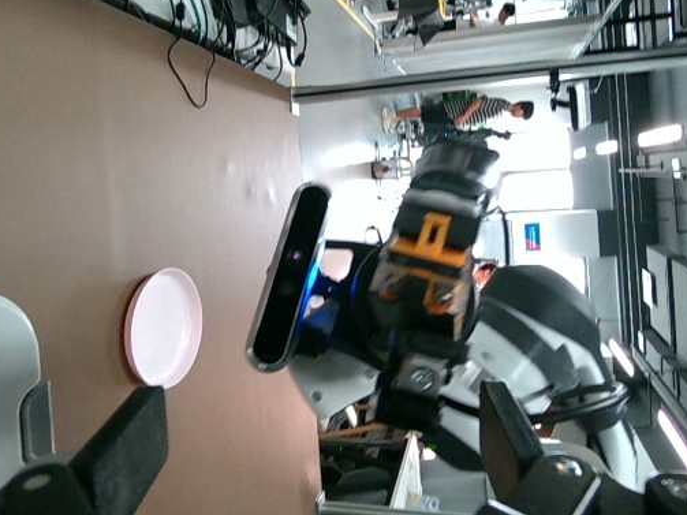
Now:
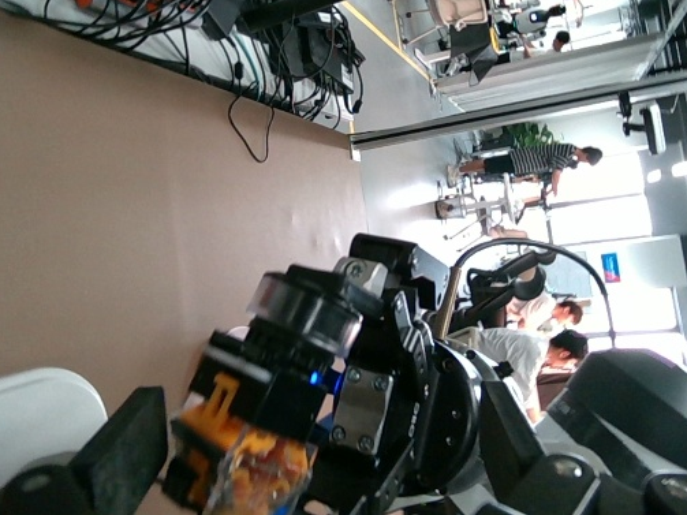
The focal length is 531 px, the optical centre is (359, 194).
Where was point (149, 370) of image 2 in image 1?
[75, 304]
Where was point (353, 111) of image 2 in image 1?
[295, 64]
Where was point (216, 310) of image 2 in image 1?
[147, 251]
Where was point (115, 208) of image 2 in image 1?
[45, 141]
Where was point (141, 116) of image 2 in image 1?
[75, 50]
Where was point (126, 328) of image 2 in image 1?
[53, 262]
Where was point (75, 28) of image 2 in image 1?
out of view
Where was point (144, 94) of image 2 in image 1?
[79, 27]
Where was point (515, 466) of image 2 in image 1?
on the gripper
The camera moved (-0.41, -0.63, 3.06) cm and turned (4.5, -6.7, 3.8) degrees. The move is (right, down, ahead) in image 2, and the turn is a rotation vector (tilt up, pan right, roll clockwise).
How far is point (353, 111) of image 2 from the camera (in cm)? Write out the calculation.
Same point in image 1: (295, 64)
Lens distortion: small
Corrected for the turn = (295, 64) rotated by (-4.5, 6.7, -3.8) degrees = (351, 111)
Shift in x = 351 − 353 = -2 px, too small to triangulate
Depth by eye ≈ 146.3 cm
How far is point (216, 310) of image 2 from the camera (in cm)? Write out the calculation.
Same point in image 1: (147, 251)
Lens distortion: small
Corrected for the turn = (147, 251) rotated by (-4.5, 6.7, -3.8) degrees = (219, 302)
Shift in y = 302 − 310 = -8 px, too small to triangulate
Depth by eye ≈ 82.3 cm
